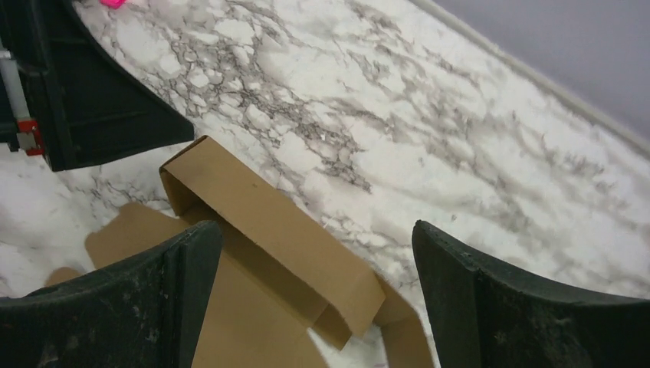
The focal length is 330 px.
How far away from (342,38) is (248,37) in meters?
0.133

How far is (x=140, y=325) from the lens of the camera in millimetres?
86

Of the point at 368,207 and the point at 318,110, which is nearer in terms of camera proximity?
the point at 368,207

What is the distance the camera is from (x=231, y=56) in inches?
17.27

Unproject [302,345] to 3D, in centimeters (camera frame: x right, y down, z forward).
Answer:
(-2.4, 15.2, 31.6)

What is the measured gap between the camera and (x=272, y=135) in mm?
401

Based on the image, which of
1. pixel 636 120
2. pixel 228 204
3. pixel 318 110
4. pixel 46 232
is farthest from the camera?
pixel 636 120

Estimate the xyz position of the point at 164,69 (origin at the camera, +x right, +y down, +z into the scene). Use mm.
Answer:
(-204, -146, 414)

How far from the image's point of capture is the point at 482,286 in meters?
0.082

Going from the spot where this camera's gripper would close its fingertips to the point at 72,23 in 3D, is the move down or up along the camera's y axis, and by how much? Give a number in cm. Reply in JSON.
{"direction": "up", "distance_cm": 9.6}

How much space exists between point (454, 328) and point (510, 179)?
1.285ft

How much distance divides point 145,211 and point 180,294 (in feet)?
0.886

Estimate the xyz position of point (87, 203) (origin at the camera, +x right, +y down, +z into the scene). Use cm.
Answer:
(-24.5, 1.8, 33.6)

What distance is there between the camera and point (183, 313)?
111mm

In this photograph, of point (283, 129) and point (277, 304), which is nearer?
point (277, 304)

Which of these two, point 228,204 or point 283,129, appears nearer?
point 228,204

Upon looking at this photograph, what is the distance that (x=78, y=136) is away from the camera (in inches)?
6.94

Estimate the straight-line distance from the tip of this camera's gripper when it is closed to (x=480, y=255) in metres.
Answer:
0.072

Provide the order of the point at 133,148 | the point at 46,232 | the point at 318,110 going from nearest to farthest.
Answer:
the point at 133,148, the point at 46,232, the point at 318,110

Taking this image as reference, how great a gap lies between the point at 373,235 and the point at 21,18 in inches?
12.62

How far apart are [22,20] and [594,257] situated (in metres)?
0.555

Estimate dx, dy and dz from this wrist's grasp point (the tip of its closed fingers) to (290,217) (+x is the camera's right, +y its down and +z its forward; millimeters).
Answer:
(-24, 6, 118)

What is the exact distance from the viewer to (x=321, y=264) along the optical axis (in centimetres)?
25.1

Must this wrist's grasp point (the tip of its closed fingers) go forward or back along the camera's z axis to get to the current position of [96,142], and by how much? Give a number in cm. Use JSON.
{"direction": "forward", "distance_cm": 3.5}

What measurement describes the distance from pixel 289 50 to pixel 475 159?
11.47 inches

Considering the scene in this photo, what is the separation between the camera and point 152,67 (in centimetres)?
41.3

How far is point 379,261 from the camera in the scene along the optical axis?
14.20 inches
